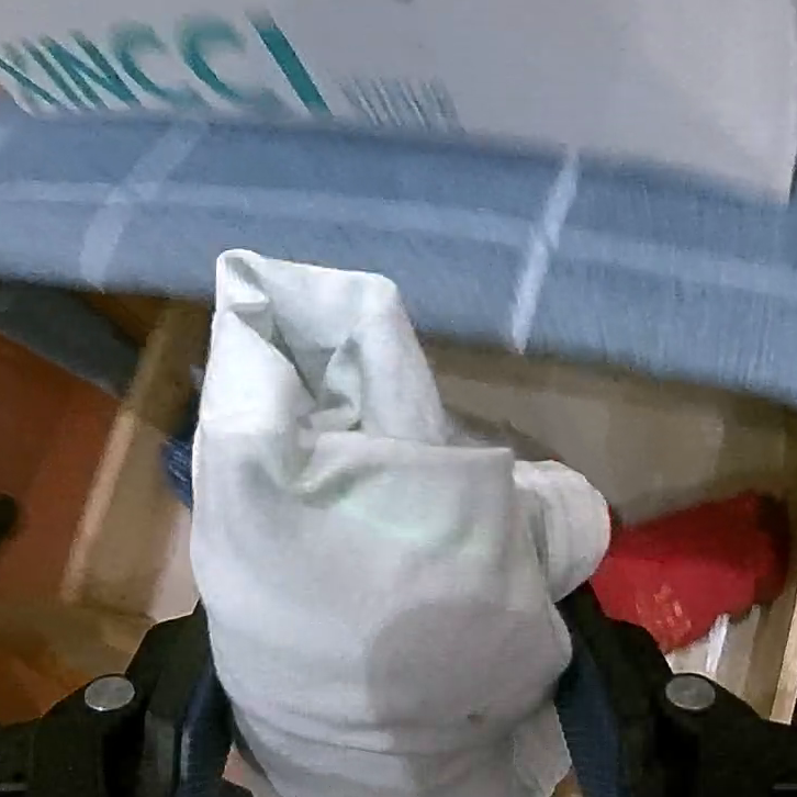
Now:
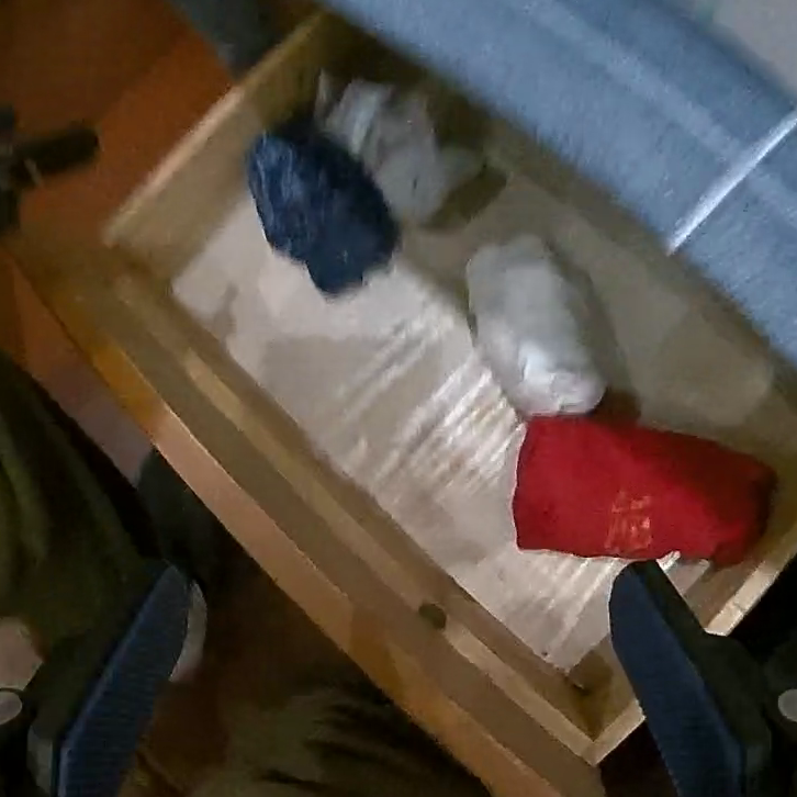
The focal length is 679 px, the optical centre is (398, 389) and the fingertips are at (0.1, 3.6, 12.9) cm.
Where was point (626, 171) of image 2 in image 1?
[445, 305]
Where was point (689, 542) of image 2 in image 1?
[730, 600]
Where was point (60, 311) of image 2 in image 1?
[52, 671]
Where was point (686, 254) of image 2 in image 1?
[533, 344]
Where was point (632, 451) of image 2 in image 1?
[632, 554]
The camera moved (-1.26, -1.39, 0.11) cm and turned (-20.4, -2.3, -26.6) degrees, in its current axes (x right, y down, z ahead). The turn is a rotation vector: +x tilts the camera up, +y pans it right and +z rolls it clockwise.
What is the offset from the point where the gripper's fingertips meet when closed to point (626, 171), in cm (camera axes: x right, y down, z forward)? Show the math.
In image 1: (445, 305)
Lens distortion: too large to triangulate
Estimated depth: about 13.0 cm
Right of the camera: about 4.7 cm
Down from the camera: about -4.5 cm
From the fingertips = (right, down, depth) - fingertips = (4.7, -4.5, 13.0) - (0.1, 3.6, 12.9) = (4.6, -8.1, 0.1) cm
Between the fingers? no
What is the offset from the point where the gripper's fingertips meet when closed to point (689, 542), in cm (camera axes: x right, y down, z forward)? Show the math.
In image 1: (730, 600)
Lens distortion: too large to triangulate
Estimated depth: about 28.5 cm
Right of the camera: about 13.4 cm
Down from the camera: about 7.0 cm
From the fingertips = (right, down, depth) - fingertips = (13.4, 7.0, 28.5) - (0.1, 3.6, 12.9) = (13.3, 3.4, 15.6) cm
Between the fingers? no
